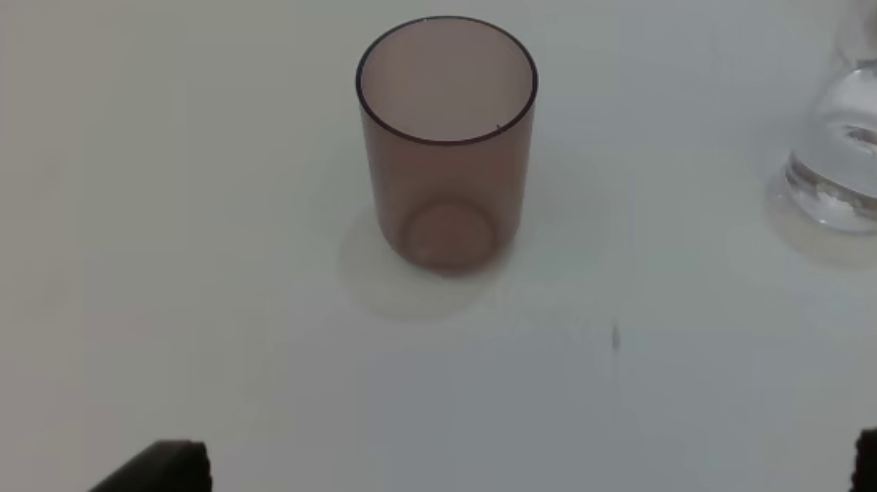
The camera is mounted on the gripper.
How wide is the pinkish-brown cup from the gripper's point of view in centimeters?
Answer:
6.0 centimetres
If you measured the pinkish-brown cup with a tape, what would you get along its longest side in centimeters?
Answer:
10.7 centimetres
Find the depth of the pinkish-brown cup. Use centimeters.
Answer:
33.3 centimetres
